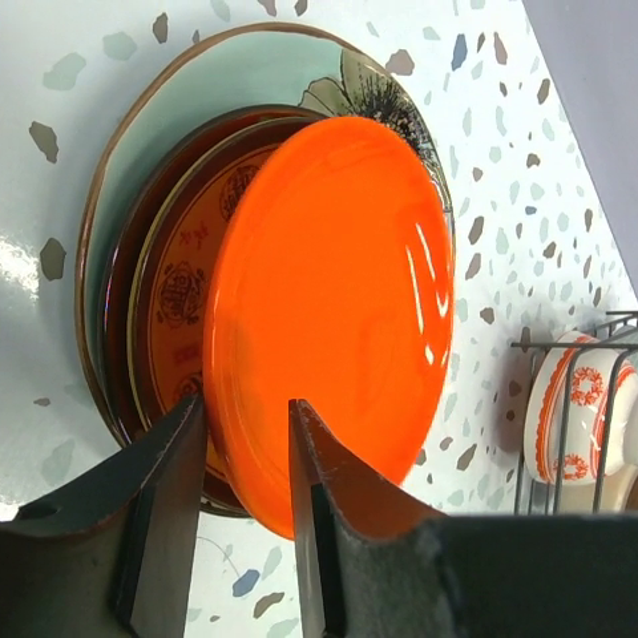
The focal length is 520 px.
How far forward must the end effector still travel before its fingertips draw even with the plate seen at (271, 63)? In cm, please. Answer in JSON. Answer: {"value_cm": 11.9}
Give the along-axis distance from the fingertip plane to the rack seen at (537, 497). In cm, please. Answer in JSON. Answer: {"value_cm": 9.6}
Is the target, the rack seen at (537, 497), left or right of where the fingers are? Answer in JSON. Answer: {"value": "right"}
